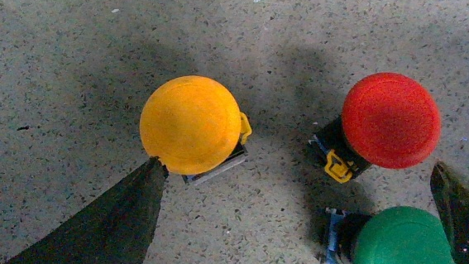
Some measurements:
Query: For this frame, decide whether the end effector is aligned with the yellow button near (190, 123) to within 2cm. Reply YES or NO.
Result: NO.
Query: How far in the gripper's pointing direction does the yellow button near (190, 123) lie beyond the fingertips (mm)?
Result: 21mm.
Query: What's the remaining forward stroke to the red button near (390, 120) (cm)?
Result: 2.5cm.
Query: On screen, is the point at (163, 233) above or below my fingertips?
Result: Below.
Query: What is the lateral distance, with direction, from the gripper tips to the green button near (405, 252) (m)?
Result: 0.035m to the right.
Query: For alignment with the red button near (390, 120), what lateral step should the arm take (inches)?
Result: 1.5in to the right.
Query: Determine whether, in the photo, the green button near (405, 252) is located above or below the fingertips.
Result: Below.
